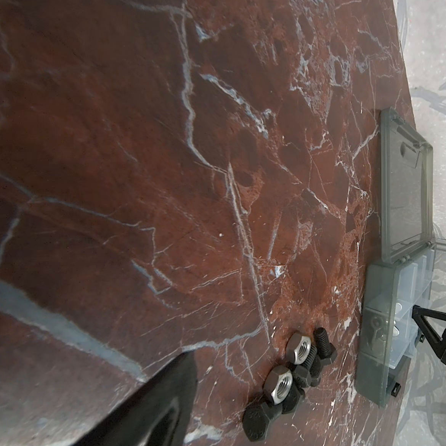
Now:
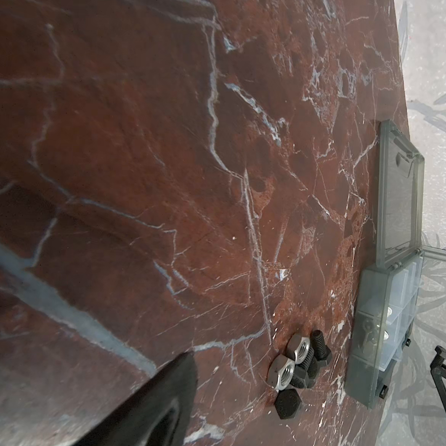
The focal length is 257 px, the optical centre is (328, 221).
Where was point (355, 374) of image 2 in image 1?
[365, 372]
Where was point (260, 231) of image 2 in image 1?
[251, 227]
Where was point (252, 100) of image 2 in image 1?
[232, 91]
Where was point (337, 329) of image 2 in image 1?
[344, 326]
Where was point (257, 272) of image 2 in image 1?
[250, 270]
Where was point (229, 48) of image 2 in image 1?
[202, 37]
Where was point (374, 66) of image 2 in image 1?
[371, 52]
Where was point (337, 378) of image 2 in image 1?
[347, 376]
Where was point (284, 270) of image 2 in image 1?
[279, 267]
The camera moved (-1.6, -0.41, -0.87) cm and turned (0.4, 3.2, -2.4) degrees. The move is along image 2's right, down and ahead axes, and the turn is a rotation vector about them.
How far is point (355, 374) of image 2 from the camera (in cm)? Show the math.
In image 1: (365, 372)
Lens distortion: small, but non-square pixels can throw off triangulation
Depth ≈ 39.1 cm
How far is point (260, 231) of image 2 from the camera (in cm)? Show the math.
In image 1: (251, 227)
Lens distortion: small
Without the rotation = (251, 227) rotated by (-0.4, -3.2, 2.4) degrees = (235, 225)
Disparity in x = 235 − 260 = -25 px
Pixels from centre = 235 − 328 = -93 px
Depth = (focal length × move right − pixels from centre × move ahead) ÷ disparity = (257 × (-1.6) − (-93) × (-0.87)) ÷ (-25) = (-411.2 − 80.91) ÷ (-25) = -492.11 ÷ (-25) = 19.7 cm
